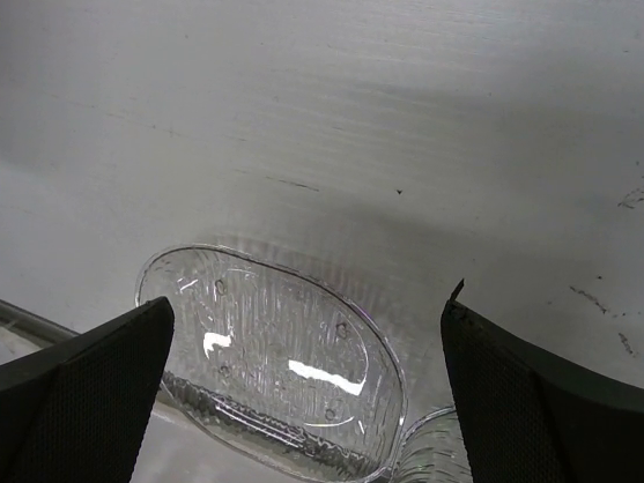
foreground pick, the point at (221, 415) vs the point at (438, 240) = point at (438, 240)
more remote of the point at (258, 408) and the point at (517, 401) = point at (258, 408)
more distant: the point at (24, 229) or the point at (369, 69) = point at (24, 229)
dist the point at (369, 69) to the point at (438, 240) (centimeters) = 6.6
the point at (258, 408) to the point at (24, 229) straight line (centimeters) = 17.8
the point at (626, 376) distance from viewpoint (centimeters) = 16.5
